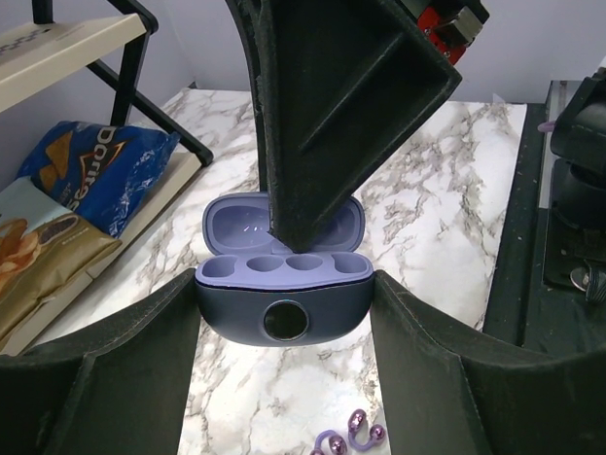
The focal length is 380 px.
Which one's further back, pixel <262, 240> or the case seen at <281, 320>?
pixel <262, 240>

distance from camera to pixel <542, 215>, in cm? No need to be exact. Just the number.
42

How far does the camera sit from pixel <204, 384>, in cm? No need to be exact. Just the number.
35

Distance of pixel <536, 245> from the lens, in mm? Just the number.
391

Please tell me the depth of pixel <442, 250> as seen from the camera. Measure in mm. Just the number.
410

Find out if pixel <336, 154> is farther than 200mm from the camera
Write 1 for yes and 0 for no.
0

